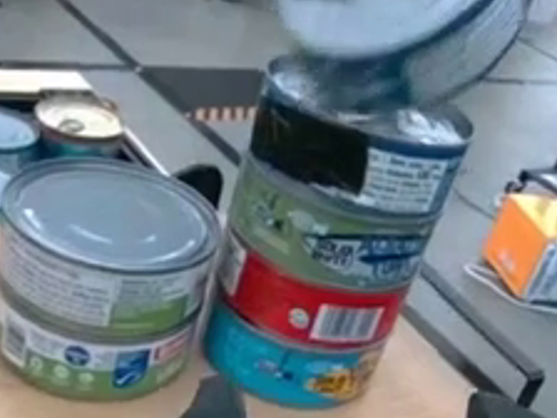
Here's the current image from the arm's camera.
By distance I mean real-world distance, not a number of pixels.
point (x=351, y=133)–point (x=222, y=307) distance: 99 millimetres
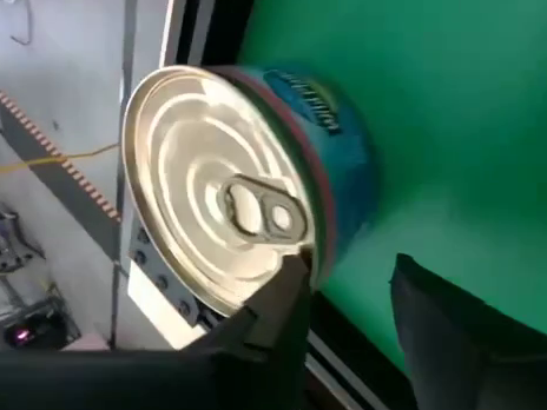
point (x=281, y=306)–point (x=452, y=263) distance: 78 millimetres
